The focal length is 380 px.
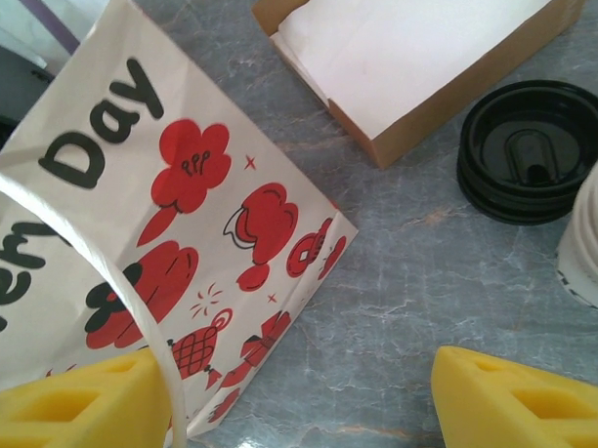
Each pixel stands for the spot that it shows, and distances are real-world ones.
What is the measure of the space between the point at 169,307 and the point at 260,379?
16.8 cm

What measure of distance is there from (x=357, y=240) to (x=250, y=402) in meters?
0.17

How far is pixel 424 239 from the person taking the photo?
311mm

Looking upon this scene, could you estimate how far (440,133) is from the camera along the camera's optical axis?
13.00 inches

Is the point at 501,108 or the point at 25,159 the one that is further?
the point at 501,108

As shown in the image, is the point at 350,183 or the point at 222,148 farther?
the point at 350,183

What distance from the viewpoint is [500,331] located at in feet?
0.90

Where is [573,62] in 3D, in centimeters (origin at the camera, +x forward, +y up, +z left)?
(30.6, 13.2, -22.4)

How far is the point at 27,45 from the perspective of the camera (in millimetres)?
181

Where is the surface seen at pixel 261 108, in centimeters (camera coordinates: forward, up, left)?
(41.1, 12.4, 4.1)

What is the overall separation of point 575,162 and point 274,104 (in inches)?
10.88

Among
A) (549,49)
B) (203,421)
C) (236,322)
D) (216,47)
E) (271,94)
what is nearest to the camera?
(236,322)

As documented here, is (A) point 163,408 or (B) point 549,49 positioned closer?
(A) point 163,408

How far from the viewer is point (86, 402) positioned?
71mm

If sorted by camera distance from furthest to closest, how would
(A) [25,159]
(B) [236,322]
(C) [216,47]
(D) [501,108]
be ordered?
(C) [216,47] → (D) [501,108] → (B) [236,322] → (A) [25,159]

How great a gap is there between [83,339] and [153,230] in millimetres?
56

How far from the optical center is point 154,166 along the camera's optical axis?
0.472 feet

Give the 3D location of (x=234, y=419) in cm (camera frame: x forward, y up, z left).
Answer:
(32.7, -16.7, 5.5)

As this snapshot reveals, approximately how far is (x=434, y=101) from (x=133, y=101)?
0.23 meters

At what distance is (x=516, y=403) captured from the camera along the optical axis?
0.211 feet

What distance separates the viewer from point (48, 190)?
0.12m

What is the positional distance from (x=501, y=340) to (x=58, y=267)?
10.91 inches

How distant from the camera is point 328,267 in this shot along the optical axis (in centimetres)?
31.4
